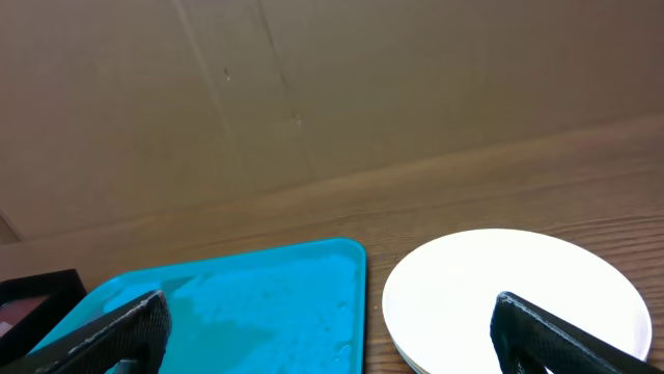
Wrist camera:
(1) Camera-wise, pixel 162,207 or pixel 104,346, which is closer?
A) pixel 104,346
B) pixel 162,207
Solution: A)
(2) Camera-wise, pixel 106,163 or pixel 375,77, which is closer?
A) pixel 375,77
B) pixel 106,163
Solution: A)
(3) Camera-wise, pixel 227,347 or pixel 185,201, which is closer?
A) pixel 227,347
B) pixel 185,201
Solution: A)
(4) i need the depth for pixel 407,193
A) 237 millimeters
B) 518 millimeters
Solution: B)
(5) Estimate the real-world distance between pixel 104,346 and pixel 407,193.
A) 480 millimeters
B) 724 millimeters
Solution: A)
